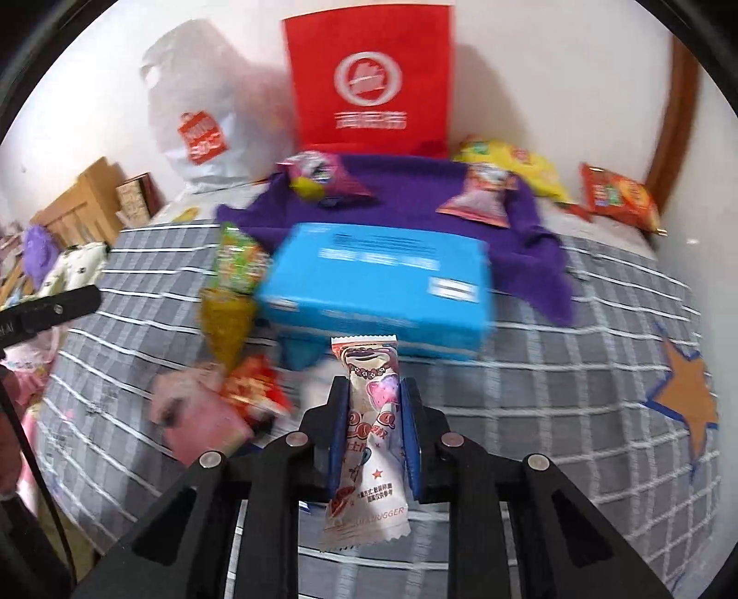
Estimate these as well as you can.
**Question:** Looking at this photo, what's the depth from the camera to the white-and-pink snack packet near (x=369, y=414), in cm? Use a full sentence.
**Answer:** The white-and-pink snack packet near (x=369, y=414) lies at roughly 10.3 cm from the camera.

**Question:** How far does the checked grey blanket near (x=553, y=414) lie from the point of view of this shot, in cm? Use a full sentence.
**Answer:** Seen from the camera, the checked grey blanket near (x=553, y=414) lies at a depth of 17.5 cm.

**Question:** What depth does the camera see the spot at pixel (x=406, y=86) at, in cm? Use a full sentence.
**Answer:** From where the picture was taken, the spot at pixel (x=406, y=86) is about 28.5 cm away.

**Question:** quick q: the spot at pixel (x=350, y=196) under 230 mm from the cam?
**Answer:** no

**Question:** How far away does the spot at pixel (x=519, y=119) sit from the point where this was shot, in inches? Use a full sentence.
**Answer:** The spot at pixel (x=519, y=119) is at a depth of 14.5 in.

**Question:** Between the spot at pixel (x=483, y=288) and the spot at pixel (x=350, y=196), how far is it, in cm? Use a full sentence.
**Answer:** The distance from the spot at pixel (x=350, y=196) to the spot at pixel (x=483, y=288) is 21.1 cm.

